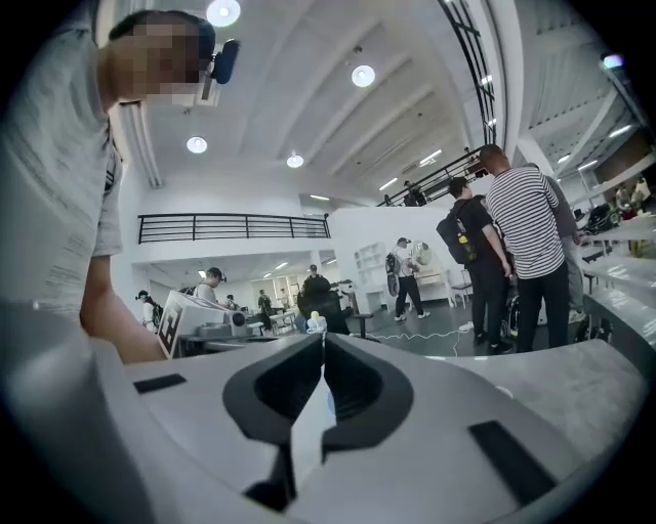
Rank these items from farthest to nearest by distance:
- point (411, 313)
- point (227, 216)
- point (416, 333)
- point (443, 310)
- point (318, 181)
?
1. point (318, 181)
2. point (227, 216)
3. point (411, 313)
4. point (443, 310)
5. point (416, 333)

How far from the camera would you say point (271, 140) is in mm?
4614

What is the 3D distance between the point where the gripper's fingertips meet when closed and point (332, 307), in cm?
169.6

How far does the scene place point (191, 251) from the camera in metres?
3.294

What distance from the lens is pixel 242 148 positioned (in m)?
4.563

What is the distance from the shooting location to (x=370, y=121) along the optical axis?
4.570 metres

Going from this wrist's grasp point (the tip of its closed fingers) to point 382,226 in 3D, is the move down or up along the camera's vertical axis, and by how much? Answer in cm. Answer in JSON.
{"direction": "up", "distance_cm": 96.7}

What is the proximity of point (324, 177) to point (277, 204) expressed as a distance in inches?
122.70

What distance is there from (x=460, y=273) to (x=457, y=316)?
118.2 centimetres

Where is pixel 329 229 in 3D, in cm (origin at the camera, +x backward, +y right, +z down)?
(-623.1, 13.7, -114.3)

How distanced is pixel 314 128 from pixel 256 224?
4072 mm

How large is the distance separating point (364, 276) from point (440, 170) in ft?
14.538

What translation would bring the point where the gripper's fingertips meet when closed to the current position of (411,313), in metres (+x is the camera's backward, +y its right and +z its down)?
(-3.032, 1.952, 1.229)

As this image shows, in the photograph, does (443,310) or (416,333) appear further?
(443,310)

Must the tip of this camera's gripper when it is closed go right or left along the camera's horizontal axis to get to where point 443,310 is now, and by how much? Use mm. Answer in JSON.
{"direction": "right", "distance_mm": 2390}

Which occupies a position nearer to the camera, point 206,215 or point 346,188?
point 206,215

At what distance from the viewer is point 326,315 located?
1.624 meters

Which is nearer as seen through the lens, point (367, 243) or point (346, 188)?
point (367, 243)

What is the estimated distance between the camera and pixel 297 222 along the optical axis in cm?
567.2

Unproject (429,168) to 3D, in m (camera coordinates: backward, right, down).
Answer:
(-6.360, 5.315, -4.582)

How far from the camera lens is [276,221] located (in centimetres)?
515.1

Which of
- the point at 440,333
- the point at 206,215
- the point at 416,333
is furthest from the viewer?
the point at 206,215

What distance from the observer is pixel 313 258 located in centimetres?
560.8

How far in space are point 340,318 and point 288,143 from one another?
629.6 centimetres

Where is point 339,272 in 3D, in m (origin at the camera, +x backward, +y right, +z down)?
(-5.800, 0.516, 0.576)

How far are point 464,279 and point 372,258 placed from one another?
2.569 meters

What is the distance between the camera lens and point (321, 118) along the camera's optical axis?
14.051 feet
